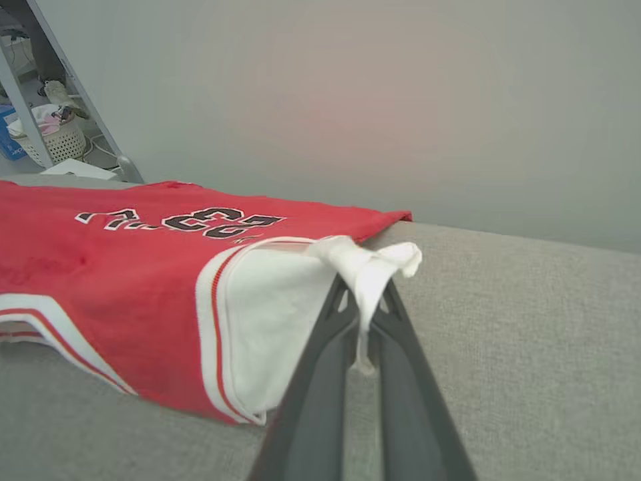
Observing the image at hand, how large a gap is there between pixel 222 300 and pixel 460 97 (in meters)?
0.382

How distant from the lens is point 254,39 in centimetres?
46.3

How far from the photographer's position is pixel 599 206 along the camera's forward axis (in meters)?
0.401

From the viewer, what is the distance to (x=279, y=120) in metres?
0.536

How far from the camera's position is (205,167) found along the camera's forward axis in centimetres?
70.5

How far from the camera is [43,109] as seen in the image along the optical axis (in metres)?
1.486

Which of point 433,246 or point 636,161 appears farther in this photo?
point 636,161

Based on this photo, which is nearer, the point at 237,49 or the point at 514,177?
the point at 514,177

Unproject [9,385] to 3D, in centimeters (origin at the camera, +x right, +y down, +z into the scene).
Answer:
(-22.2, 10.4, 24.3)

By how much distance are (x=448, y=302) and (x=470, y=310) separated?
1.7 centimetres

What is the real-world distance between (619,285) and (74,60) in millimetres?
918

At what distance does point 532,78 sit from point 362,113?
0.214m

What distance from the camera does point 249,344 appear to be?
0.157 m

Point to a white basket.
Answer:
(54, 137)

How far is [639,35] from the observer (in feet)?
0.915

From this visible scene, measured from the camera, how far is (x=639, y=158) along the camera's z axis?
345 mm

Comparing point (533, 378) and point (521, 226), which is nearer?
point (533, 378)

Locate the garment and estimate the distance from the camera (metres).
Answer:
(91,267), 0.208 metres

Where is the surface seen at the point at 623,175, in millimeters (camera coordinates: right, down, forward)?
(372, -80, 364)
